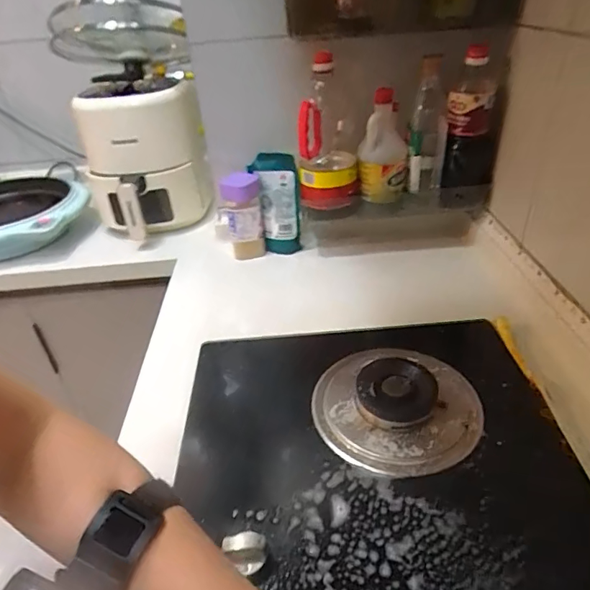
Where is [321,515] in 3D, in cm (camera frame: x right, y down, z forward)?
(2.6, 22.2, 47.2)

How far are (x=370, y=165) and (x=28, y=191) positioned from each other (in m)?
0.91

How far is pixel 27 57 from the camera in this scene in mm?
1166

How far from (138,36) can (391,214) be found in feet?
2.05

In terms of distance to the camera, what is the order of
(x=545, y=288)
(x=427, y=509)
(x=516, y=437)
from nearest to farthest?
(x=427, y=509)
(x=516, y=437)
(x=545, y=288)

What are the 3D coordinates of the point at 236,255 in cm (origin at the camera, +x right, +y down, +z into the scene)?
(-12.0, -8.0, 95.8)

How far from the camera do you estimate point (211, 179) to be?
100.7 centimetres

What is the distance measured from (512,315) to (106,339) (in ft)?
2.76

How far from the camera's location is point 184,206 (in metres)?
1.02

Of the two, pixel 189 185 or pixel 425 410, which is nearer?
pixel 425 410

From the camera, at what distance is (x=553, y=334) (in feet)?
2.10

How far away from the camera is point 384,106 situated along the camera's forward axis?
0.75m

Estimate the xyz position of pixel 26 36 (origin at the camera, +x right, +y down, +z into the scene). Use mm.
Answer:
(-661, -636, 1151)

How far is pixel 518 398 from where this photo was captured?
0.57m

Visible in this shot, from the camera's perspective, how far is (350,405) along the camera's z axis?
1.889 feet

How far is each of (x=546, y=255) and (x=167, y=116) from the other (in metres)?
0.87

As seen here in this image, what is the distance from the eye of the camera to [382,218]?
849mm

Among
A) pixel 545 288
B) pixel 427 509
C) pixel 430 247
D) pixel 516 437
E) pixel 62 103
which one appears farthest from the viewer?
pixel 62 103

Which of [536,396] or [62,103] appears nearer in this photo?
[536,396]

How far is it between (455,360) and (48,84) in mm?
1177

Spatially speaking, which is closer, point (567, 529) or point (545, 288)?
point (567, 529)

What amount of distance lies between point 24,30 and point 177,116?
56.4 centimetres

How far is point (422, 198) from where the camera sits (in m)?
0.83
